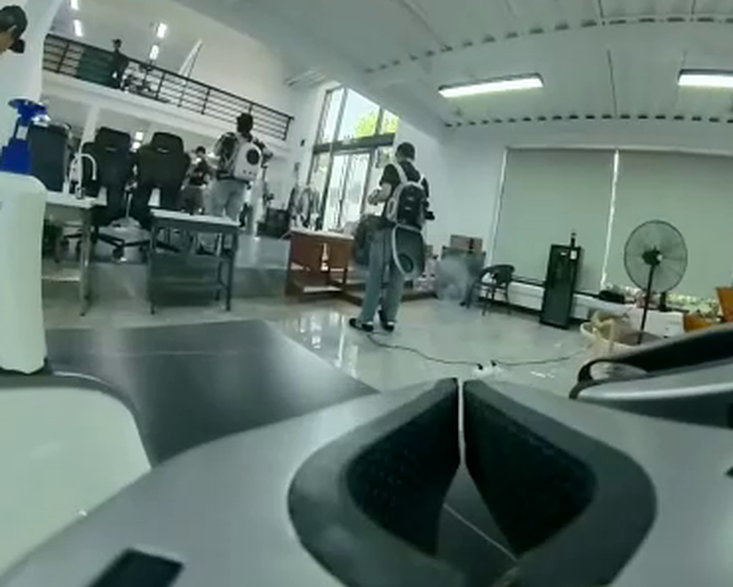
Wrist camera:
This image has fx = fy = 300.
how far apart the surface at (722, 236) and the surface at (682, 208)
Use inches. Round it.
26 in.
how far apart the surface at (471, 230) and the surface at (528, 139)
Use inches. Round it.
68 in.
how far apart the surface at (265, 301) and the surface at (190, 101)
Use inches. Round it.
173 in.
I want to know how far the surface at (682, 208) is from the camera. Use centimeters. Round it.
233 cm.
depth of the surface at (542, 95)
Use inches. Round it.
111 in.
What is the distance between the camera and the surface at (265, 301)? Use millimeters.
3339 mm.
